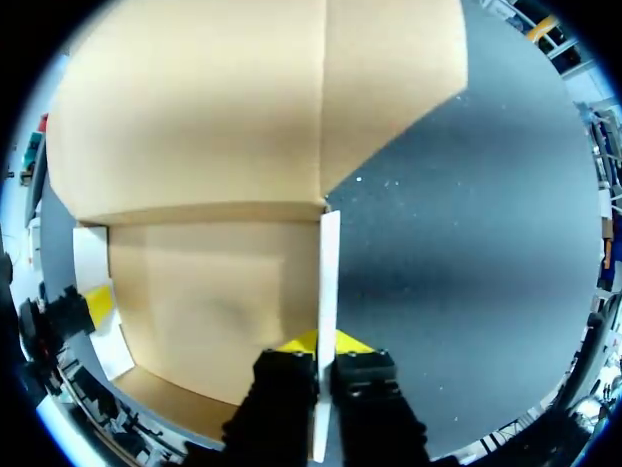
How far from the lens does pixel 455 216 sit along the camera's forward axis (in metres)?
0.099

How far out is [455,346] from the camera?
99 millimetres

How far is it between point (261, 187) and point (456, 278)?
0.394 feet

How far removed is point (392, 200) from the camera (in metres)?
0.102

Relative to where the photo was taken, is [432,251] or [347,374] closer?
[347,374]

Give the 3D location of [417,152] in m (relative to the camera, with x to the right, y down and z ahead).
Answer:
(0.058, -0.046, 0.100)

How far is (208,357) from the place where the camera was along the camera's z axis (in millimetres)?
119

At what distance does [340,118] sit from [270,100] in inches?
1.68

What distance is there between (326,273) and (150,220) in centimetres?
12.9

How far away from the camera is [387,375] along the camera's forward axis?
59 millimetres

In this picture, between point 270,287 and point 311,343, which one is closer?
point 311,343

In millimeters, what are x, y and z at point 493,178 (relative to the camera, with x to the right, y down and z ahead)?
(118, -40, 95)

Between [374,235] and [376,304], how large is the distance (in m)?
0.037

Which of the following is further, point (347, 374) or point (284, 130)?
point (284, 130)

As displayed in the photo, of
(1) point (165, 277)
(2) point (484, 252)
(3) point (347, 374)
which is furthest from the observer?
(1) point (165, 277)

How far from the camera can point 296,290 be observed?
0.105 metres

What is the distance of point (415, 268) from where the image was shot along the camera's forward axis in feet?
0.331

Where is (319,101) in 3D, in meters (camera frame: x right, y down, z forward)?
(0.004, -0.078, 0.106)

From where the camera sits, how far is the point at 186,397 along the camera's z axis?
11.1cm

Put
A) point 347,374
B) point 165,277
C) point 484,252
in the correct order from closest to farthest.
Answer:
point 347,374
point 484,252
point 165,277

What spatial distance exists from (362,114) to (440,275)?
0.102m

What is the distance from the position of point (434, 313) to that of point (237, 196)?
128 millimetres

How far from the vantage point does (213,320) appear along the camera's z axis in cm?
11.8
